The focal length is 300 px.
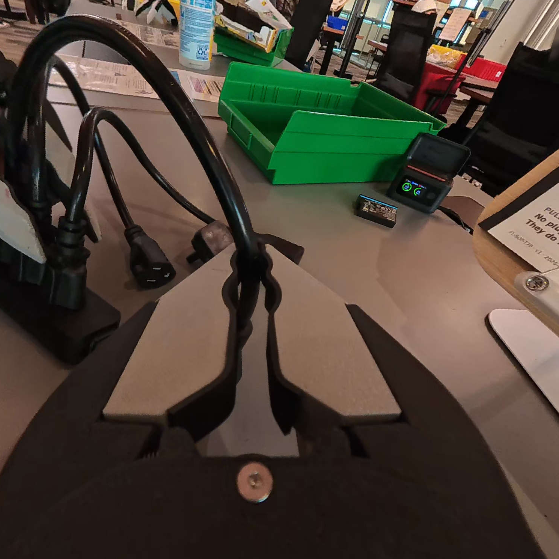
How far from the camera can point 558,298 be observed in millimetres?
212

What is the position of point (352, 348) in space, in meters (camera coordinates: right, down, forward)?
(0.018, 0.018, 0.082)

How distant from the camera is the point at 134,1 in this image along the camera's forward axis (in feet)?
4.532

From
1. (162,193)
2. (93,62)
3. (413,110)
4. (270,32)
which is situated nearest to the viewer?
(162,193)

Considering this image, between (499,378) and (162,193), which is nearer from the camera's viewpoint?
(499,378)

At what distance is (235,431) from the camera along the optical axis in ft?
0.613

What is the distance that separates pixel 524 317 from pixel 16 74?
0.462m

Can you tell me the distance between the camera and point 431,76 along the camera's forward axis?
213.6cm

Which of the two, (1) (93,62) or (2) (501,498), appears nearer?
(2) (501,498)

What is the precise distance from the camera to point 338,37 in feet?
12.066

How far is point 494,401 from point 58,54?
3.097 ft

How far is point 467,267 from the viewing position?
1.318 ft

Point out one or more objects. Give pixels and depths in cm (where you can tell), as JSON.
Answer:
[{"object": "grey worktop", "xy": [341, 265], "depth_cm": 33.8}, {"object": "black power strip", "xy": [48, 323], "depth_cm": 17.2}, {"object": "black power cord", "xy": [166, 89]}, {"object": "loose connector", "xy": [150, 261], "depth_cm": 22.9}, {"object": "green bin", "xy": [314, 132], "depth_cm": 38.3}, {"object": "plug", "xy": [70, 276], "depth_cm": 17.2}]

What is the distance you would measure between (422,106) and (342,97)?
213.8cm

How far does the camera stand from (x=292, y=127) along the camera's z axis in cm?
36.2

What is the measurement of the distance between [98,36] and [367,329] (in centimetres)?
13.8

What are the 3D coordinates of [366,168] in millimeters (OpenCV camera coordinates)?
(131, -174, 485)

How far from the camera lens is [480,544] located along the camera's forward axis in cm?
4.7
